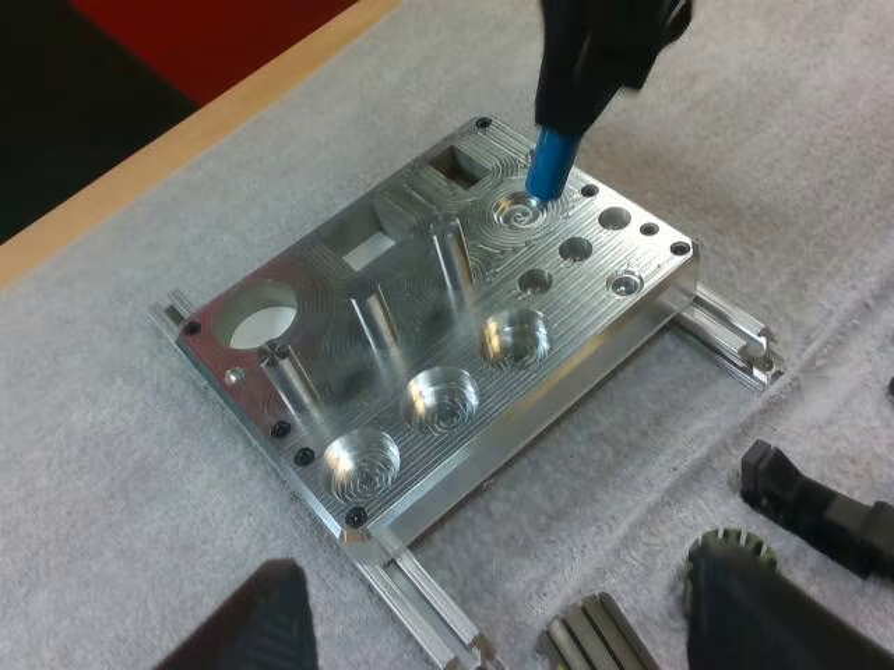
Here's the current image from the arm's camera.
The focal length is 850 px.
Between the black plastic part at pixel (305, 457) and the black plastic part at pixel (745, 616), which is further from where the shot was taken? black plastic part at pixel (305, 457)
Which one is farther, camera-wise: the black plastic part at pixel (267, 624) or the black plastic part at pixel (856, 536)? black plastic part at pixel (856, 536)
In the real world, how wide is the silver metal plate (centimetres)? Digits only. 23.3
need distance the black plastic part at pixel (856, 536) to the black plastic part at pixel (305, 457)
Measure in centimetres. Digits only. 25.2
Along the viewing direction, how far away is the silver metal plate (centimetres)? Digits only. 43.7
